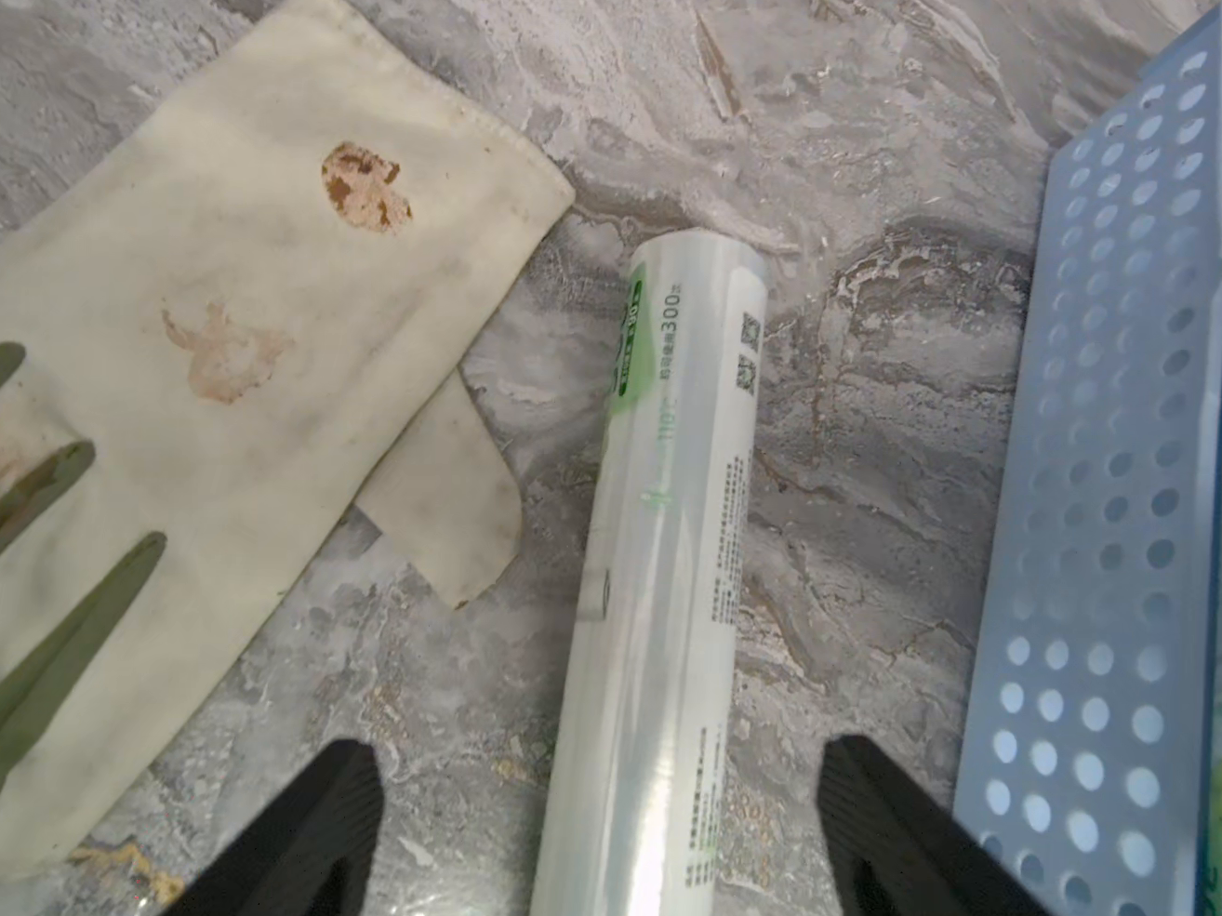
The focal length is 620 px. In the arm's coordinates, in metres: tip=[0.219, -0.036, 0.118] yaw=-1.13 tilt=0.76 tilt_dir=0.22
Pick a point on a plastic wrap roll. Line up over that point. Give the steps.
Plastic wrap roll: pixel (630, 835)
Spot straight below the gripper: (531, 693)
Gap right in the image ~ 0.022 m
Gap up in the image ~ -0.028 m
Image right, in the arm's axes = (cos(yaw), sin(yaw)) = (cos(-1.13), sin(-1.13)) = (0.427, -0.904)
Image up, in the arm's axes = (-sin(yaw), cos(yaw)) = (0.904, 0.427)
Move = gap right * image right + gap up * image up = 0.022 * (0.427, -0.904) + (-0.028) * (0.904, 0.427) = (-0.016, -0.032) m
Goal = tip + move = (0.219, -0.036) + (-0.016, -0.032) = (0.203, -0.068) m
Distance to move = sqrt((-0.016)**2 + (-0.032)**2) = 0.036 m
Lined up before the move (within 0.02 m)? 0.036 >= 0.02, so no
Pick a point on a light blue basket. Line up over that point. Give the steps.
Light blue basket: pixel (1219, 145)
Spot straight below the gripper: (531, 693)
Gap right in the image ~ 0.210 m
Gap up in the image ~ 0.159 m
Image right, in the arm's axes = (cos(yaw), sin(yaw)) = (cos(-1.13), sin(-1.13)) = (0.427, -0.904)
Image up, in the arm's axes = (-sin(yaw), cos(yaw)) = (0.904, 0.427)
Move = gap right * image right + gap up * image up = 0.210 * (0.427, -0.904) + 0.159 * (0.904, 0.427) = (0.233, -0.122) m
Goal = tip + move = (0.219, -0.036) + (0.233, -0.122) = (0.452, -0.158) m
Distance to move = sqrt(0.233**2 + (-0.122)**2) = 0.263 m
Lined up before the move (within 0.02 m)? 0.263 >= 0.02, so no
